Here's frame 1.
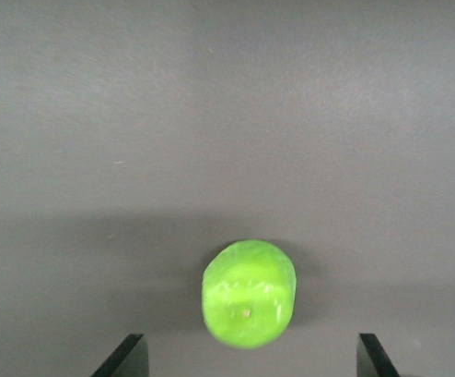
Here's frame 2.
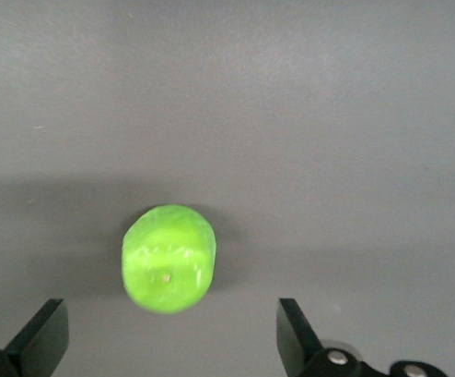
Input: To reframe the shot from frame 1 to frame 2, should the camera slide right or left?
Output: right
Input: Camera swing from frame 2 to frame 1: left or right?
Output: left
